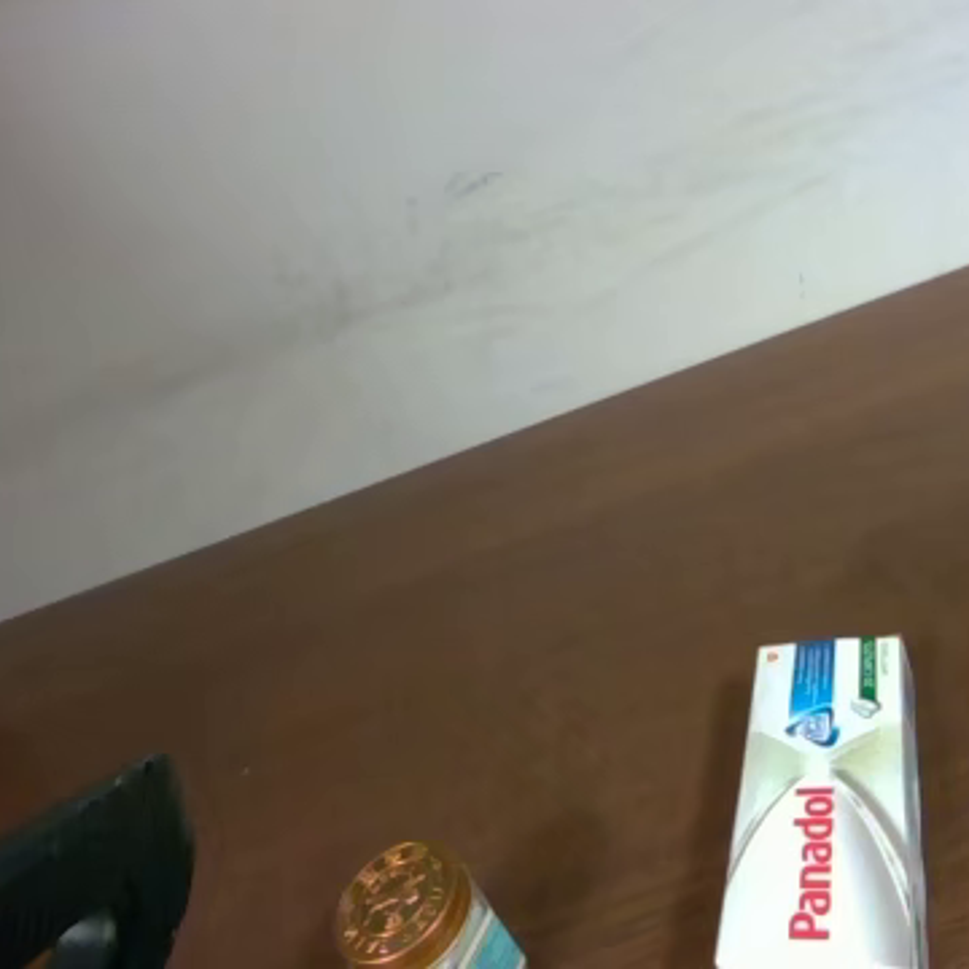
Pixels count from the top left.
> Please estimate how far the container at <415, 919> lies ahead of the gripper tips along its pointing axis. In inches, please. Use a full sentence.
To be level with the container at <415, 919>, the gripper must still advance 3.3 in.
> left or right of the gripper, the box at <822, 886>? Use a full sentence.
For alignment with the box at <822, 886>, the direction of travel is right.
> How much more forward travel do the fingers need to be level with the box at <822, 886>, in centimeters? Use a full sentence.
The along-axis distance from the fingertips to the box at <822, 886> works out to 9.2 cm.
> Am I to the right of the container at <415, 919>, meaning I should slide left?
Yes
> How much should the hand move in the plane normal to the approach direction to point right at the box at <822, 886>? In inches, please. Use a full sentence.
The sideways and vertical offset from the gripper's axis to the box at <822, 886> is 2.2 in to the right and 5.0 in down.
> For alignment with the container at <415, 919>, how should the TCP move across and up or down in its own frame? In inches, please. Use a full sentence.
In the gripper's own frame, pointing the fingers straight at the container at <415, 919> calls for a shift of 2.1 in to the left and 5.2 in down.
